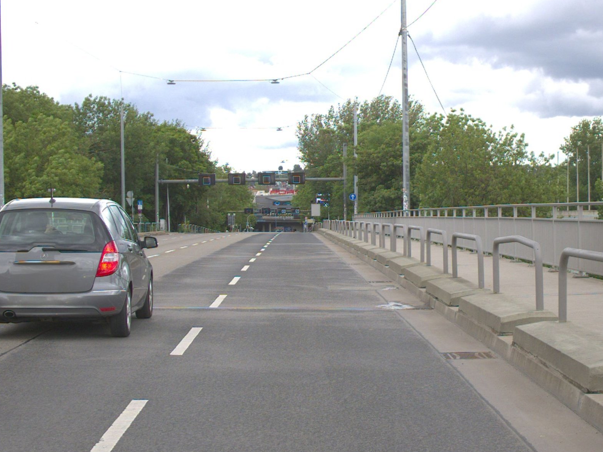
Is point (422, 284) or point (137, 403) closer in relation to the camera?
point (137, 403)

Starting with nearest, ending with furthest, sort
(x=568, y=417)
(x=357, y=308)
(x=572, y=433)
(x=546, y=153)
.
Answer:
(x=572, y=433) → (x=568, y=417) → (x=357, y=308) → (x=546, y=153)

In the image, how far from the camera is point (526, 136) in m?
64.9

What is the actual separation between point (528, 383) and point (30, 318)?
534cm

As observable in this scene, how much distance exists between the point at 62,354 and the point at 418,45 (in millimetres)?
52643

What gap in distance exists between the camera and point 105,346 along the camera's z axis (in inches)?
540

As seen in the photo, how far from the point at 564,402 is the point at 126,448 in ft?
11.8

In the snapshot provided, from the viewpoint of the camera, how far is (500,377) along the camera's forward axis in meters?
11.3

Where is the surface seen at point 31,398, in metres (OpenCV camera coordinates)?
(-2.06, 1.31, 10.07)

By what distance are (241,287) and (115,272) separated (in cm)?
957

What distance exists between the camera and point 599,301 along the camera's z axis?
17.4 m

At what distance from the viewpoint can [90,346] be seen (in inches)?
533

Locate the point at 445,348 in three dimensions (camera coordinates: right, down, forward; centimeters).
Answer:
(150, 127, 1363)

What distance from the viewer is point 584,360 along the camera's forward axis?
9.85m

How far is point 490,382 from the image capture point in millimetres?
11068

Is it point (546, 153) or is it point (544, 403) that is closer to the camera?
point (544, 403)

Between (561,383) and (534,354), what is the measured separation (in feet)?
4.68

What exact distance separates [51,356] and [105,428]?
404 cm

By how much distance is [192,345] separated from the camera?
13.7 meters

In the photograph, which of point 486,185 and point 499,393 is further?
point 486,185

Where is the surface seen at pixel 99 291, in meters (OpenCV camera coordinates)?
(-2.07, 0.67, 13.51)

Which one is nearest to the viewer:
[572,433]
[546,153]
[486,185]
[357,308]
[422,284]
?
[572,433]

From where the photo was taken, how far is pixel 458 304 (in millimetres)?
17729
